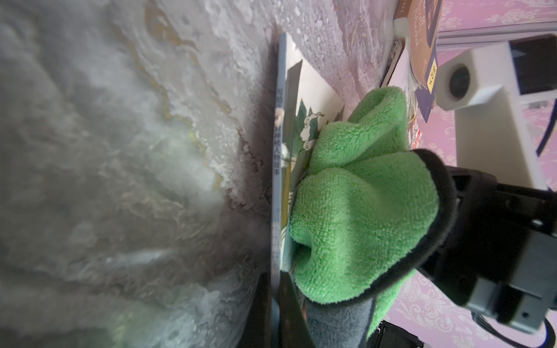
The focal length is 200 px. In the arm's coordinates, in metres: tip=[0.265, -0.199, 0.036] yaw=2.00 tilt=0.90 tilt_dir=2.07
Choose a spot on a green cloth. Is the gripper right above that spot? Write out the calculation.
Green cloth: at (366, 204)
Where the gripper would land: (243, 256)
Offset right in the image ~ 0.046 m
Offset up in the image ~ 0.027 m
Image right, in the arm's axes = (cos(yaw), sin(yaw)) = (cos(2.00), sin(2.00)) = (-0.416, 0.909)
Image up, in the arm's axes = (-sin(yaw), cos(yaw)) = (-0.909, -0.416)
Move = offset right * image right + offset up * image up = 0.046 * (-0.416, 0.909) + 0.027 * (-0.909, -0.416) = (-0.044, 0.031) m
New position = tip + move = (0.265, -0.199) + (-0.044, 0.031) = (0.221, -0.168) m
Distance to move = sqrt((-0.044)**2 + 0.031**2) = 0.054 m
Lined up (within 0.02 m)? 0.054 >= 0.02, so no
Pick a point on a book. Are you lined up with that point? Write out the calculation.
Book: at (308, 104)
Where the gripper would land: (243, 256)
Offset right in the image ~ 0.049 m
Offset up in the image ~ 0.072 m
Image right, in the arm's axes = (cos(yaw), sin(yaw)) = (cos(2.00), sin(2.00)) = (-0.416, 0.909)
Image up, in the arm's axes = (-sin(yaw), cos(yaw)) = (-0.909, -0.416)
Move = offset right * image right + offset up * image up = 0.049 * (-0.416, 0.909) + 0.072 * (-0.909, -0.416) = (-0.086, 0.015) m
New position = tip + move = (0.265, -0.199) + (-0.086, 0.015) = (0.179, -0.184) m
Distance to move = sqrt((-0.086)**2 + 0.015**2) = 0.087 m
Lined up (within 0.02 m)? 0.087 >= 0.02, so no
